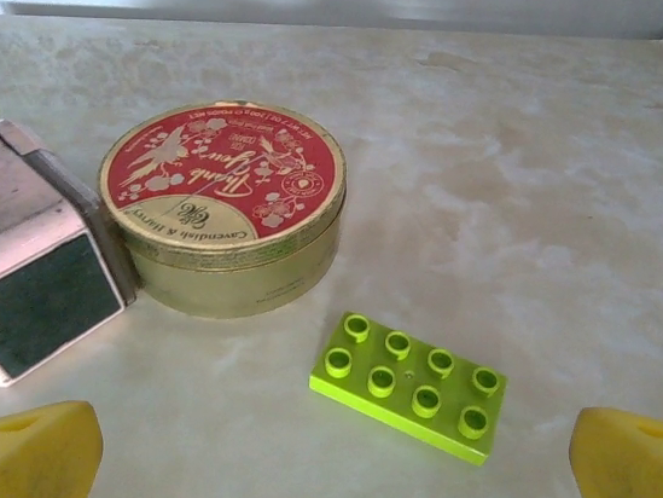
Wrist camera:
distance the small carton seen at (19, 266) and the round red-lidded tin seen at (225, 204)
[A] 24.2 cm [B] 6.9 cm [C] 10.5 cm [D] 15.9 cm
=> [B]
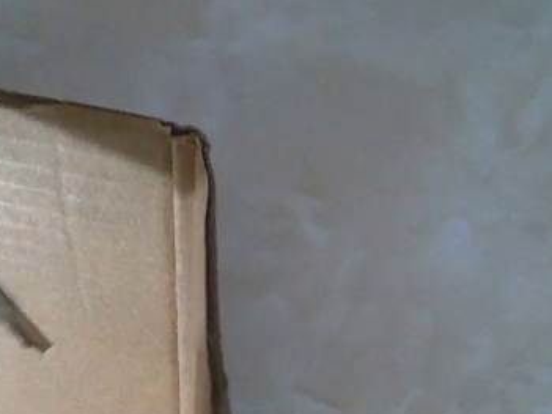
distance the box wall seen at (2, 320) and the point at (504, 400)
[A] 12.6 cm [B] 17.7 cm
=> [B]
